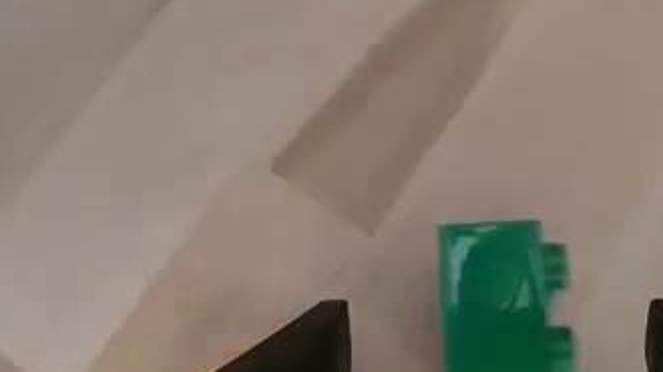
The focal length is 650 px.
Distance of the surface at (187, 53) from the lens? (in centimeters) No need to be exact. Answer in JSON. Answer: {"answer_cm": 18}
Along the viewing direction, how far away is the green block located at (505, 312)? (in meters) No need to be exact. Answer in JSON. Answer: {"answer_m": 0.12}
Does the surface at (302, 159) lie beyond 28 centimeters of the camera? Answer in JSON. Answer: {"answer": false}
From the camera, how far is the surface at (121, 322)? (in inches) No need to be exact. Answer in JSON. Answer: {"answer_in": 6}
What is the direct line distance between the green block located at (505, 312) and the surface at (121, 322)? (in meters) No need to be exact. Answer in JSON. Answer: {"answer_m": 0.09}
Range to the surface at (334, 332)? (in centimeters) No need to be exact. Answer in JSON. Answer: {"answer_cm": 9}
